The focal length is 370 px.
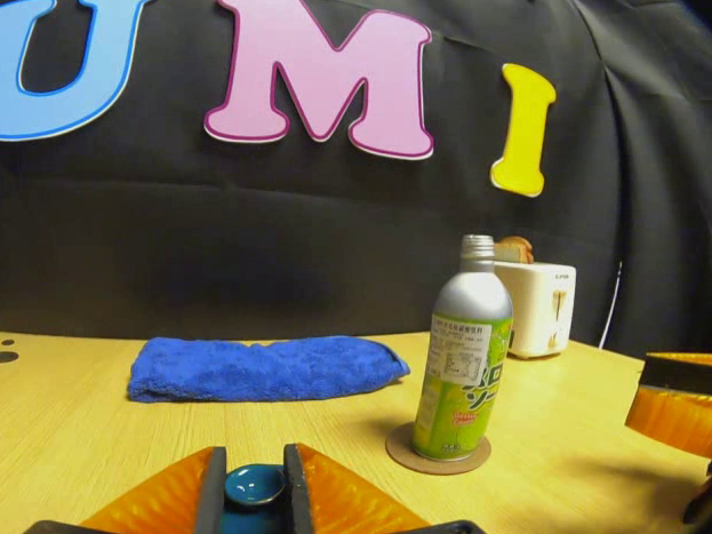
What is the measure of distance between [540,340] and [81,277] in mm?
722

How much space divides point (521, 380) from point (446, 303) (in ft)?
0.968

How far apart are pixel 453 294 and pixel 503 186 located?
47.6 centimetres

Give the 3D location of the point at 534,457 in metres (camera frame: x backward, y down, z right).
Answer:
(-0.251, 0.176, 0.170)

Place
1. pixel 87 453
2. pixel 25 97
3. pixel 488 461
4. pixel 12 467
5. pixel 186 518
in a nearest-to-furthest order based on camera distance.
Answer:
pixel 186 518 < pixel 12 467 < pixel 87 453 < pixel 488 461 < pixel 25 97

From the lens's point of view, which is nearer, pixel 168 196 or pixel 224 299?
pixel 168 196

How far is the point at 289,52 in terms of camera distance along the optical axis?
1.497ft

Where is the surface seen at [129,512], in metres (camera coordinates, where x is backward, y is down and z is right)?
(-0.061, 0.074, -0.053)

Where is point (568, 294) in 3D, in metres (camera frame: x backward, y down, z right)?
(-0.540, 0.043, 0.363)

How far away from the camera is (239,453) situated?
24.0 cm

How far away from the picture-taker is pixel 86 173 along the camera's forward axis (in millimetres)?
387

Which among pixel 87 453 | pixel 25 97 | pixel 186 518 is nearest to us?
pixel 186 518

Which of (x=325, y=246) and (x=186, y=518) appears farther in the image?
(x=325, y=246)

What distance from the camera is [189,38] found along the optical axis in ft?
1.326

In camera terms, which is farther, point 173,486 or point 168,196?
point 168,196

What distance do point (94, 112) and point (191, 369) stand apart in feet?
1.366

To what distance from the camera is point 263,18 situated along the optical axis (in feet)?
1.425

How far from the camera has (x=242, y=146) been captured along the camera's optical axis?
1.531ft

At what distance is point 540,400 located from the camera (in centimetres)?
37.7

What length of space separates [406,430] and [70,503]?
278 mm

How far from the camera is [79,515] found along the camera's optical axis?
0.119 metres

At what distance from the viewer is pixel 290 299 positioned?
547 mm

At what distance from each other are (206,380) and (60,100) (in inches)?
18.91
